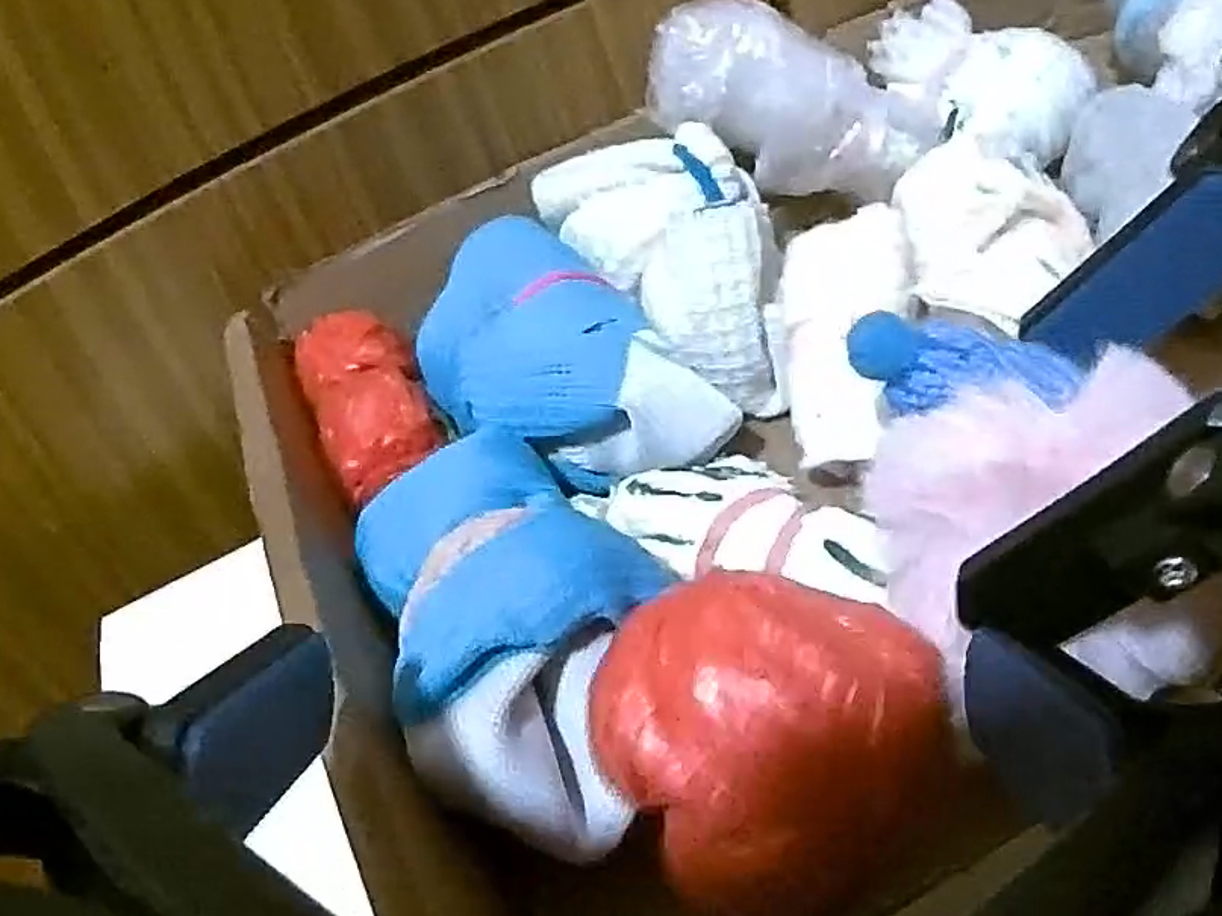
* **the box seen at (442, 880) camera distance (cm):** 14
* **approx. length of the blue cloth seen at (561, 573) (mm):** 38
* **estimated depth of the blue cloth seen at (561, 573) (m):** 0.16
